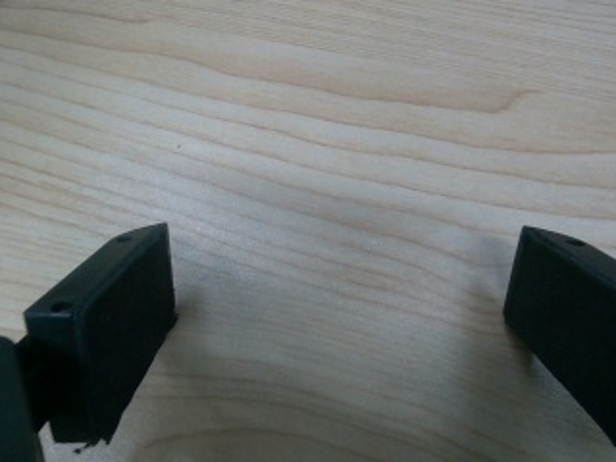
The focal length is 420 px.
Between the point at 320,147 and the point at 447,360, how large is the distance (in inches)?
2.65

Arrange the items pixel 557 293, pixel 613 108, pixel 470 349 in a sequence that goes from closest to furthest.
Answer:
pixel 557 293 < pixel 470 349 < pixel 613 108

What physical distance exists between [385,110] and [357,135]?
0.045ft

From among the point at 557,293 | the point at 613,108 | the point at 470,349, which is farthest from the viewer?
the point at 613,108

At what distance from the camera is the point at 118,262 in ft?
0.227

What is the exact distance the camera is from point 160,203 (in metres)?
0.115

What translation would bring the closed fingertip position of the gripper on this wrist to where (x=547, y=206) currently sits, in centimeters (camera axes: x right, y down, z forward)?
(5.9, -1.3, 0.3)

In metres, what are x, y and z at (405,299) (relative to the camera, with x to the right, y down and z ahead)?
(0.024, 0.017, 0.103)

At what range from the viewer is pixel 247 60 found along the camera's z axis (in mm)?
141

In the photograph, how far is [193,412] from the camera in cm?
9.0

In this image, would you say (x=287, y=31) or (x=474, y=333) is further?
(x=287, y=31)

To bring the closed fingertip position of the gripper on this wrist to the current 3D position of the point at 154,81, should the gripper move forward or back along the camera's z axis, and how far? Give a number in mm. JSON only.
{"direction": "forward", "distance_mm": 23}

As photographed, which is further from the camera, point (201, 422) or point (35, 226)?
point (35, 226)

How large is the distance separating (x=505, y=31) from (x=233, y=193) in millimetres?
113

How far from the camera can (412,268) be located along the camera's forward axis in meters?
0.107

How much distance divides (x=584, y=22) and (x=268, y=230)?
5.45 inches

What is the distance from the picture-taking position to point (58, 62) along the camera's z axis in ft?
0.459

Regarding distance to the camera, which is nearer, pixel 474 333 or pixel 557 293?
pixel 557 293

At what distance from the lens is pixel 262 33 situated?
147mm

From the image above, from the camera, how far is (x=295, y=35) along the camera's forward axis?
0.147 meters

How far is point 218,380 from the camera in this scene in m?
0.094

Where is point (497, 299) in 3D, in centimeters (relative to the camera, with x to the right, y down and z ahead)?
(4.6, 1.7, 10.3)

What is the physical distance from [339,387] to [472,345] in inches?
1.28

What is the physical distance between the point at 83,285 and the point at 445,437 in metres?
0.077

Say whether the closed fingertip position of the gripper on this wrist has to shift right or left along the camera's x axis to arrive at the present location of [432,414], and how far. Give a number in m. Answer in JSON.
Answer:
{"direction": "right", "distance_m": 0.021}

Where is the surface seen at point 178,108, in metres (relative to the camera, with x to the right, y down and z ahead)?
(-0.041, -0.039, 0.131)

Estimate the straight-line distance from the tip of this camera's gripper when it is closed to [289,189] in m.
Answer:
0.022
